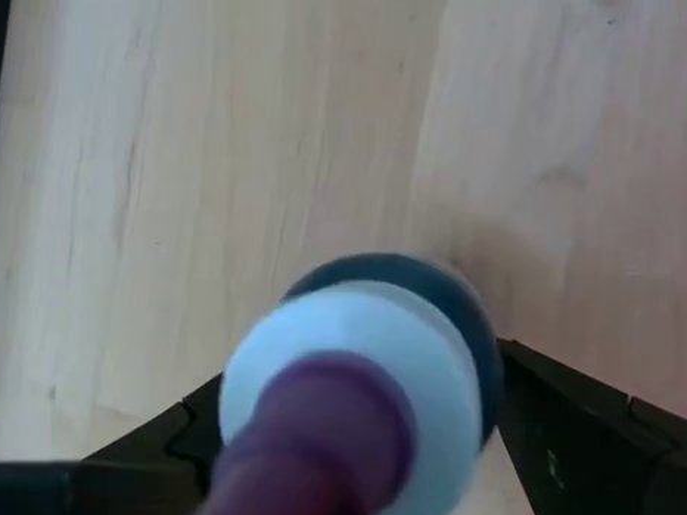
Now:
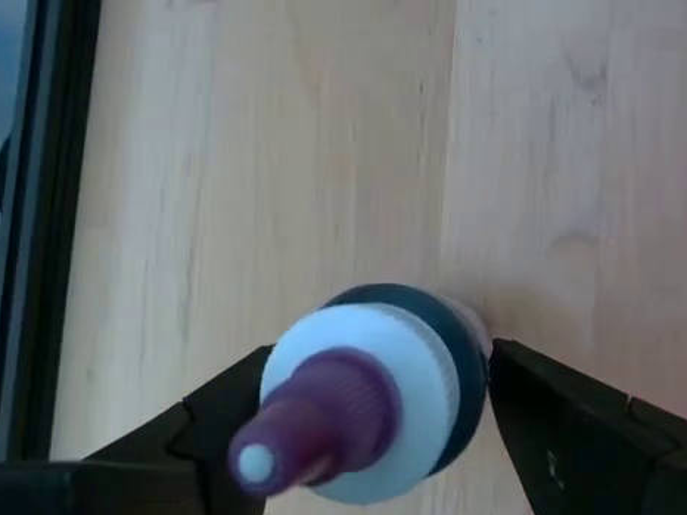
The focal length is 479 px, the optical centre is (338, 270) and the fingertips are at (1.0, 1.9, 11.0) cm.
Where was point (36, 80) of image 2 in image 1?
out of view
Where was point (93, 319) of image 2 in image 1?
[15, 213]
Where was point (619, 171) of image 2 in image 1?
[621, 104]
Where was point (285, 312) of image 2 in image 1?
[235, 232]
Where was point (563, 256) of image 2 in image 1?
[545, 195]
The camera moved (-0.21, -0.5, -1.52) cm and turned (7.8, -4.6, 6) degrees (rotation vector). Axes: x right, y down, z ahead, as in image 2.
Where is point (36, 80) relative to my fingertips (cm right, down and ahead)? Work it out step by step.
Match in image 1: out of view, so can't triangulate
Estimated depth ≈ 20.1 cm
Right of the camera ≈ -12.9 cm
Down from the camera ≈ -8.1 cm
From the fingertips = (right, down, depth) - fingertips = (-12.9, -8.1, 20.1) - (1.0, 1.9, 11.0) = (-13.9, -10.0, 9.1) cm
Between the fingers? no
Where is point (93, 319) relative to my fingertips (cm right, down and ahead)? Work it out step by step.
Match in image 1: (15, 213)
Lens distortion: small
Without the rotation = (15, 213) rotated by (-7.8, 4.6, -6) degrees = (68, 310)
Parallax in x = 68 - 93 = -25 px
Pixels from centre = 68 - 338 = -270 px
Depth = (focal length * move right - pixels from centre * move ahead) / parallax = (479 * (-0.21) - (-270) * (-1.52)) / (-25) = (-100.59 - 410.4) / (-25) = -510.99 / (-25) = 20.4 cm
Right of the camera = (x - centre x) * depth / focal length = (93 - 338) * 20.4 / 479 = -10.4 cm
Down from the camera = (y - centre y) * depth / focal length = (319 - 270) * 20.4 / 479 = 2.1 cm
From the fingertips = (right, down, depth) - fingertips = (-10.4, 2.1, 20.4) - (1.0, 1.9, 11.0) = (-11.4, 0.2, 9.4) cm
Between the fingers? no
